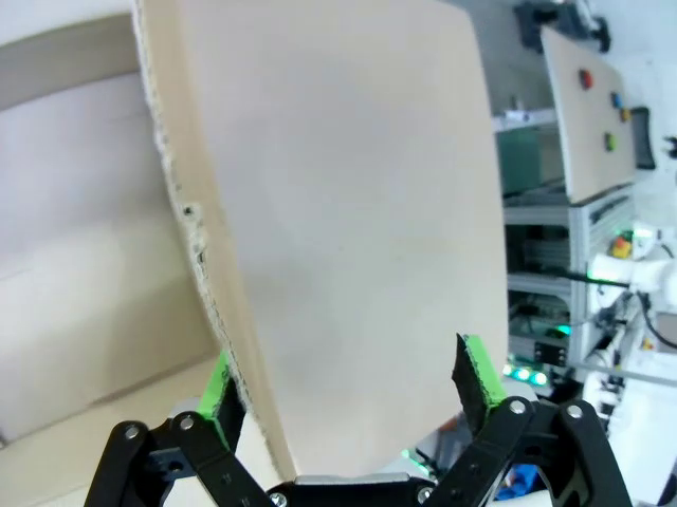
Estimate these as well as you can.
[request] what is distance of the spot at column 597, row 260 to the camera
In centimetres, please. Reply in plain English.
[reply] In this image, the depth of the spot at column 597, row 260 is roughly 118.7cm.
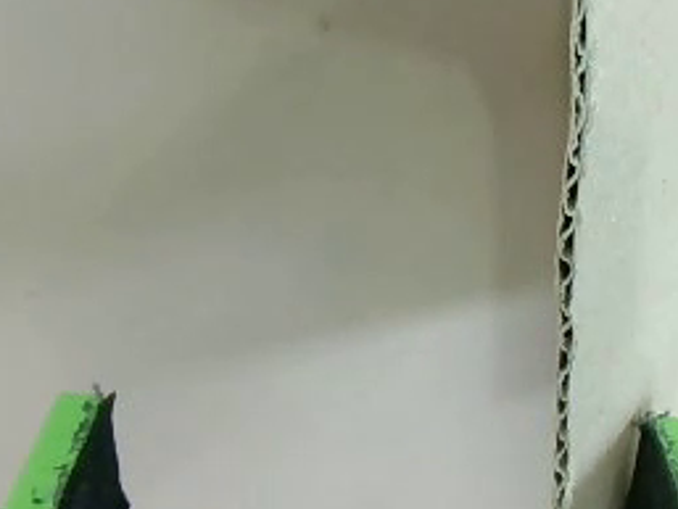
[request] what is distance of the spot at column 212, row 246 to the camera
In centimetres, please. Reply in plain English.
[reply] In this image, the depth of the spot at column 212, row 246 is roughly 29.2cm.
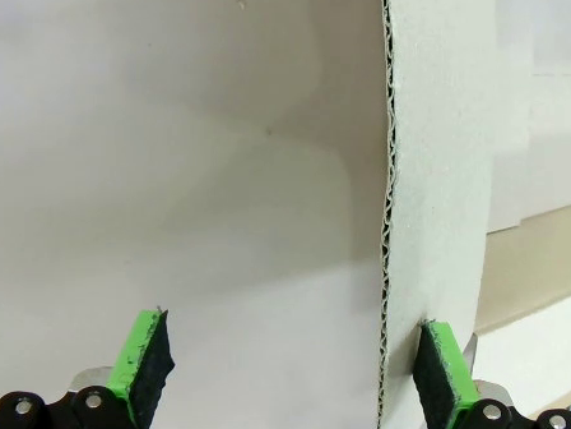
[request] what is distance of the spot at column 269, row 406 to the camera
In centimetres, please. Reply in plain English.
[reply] In this image, the depth of the spot at column 269, row 406 is roughly 35.6cm.
